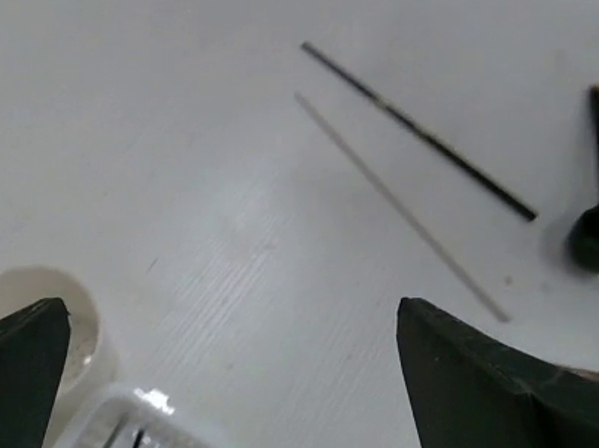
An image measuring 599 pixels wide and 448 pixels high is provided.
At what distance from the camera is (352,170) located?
1.467 ft

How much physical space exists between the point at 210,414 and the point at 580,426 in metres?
0.32

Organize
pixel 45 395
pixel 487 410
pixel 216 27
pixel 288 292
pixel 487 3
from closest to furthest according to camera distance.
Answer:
1. pixel 487 410
2. pixel 45 395
3. pixel 288 292
4. pixel 216 27
5. pixel 487 3

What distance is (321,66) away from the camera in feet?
1.58

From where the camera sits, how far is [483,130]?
479 mm

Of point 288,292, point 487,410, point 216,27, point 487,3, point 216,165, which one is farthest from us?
point 487,3

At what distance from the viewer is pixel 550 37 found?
529 millimetres

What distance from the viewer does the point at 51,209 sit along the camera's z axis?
39.9cm

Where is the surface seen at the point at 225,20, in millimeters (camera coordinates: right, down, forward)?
(-62, -170, 488)

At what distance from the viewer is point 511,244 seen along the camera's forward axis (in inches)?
17.35

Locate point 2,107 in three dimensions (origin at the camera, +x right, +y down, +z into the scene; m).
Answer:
(-0.225, -0.088, 0.426)

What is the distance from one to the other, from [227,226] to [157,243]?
5.1cm

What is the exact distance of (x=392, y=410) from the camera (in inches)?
14.93

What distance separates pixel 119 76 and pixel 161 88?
3.5cm

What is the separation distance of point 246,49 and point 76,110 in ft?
0.47

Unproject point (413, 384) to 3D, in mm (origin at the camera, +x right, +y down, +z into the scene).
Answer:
(26, 37, 135)

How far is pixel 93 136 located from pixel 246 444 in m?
0.25

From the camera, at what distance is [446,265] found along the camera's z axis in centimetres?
42.6

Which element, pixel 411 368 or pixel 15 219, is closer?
pixel 411 368

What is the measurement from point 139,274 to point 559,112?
1.183 feet

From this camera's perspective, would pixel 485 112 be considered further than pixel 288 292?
Yes

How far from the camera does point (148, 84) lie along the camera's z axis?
1.484 feet
